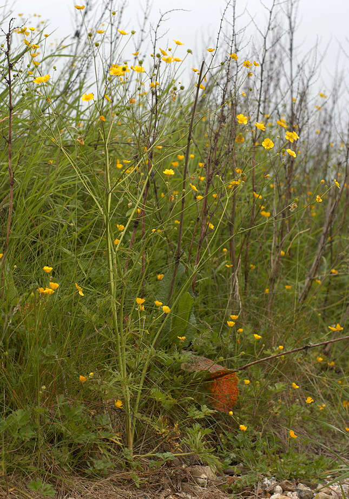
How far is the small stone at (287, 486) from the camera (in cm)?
205.7
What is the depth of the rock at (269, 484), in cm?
206.8
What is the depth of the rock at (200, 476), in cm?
202.5
